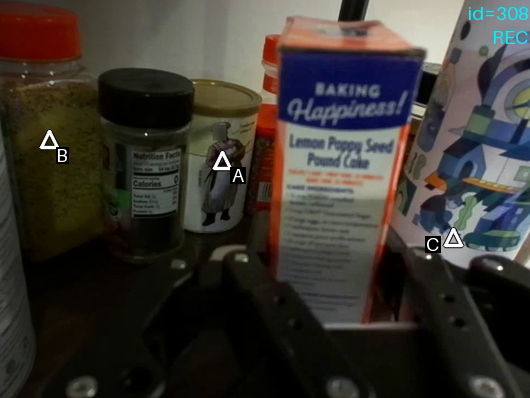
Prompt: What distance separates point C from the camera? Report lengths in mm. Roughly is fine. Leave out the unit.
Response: 230

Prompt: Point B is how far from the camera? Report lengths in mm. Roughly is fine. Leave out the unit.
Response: 219

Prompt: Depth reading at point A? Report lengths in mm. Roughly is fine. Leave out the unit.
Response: 283

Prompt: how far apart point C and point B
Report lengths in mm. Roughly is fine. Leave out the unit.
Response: 231

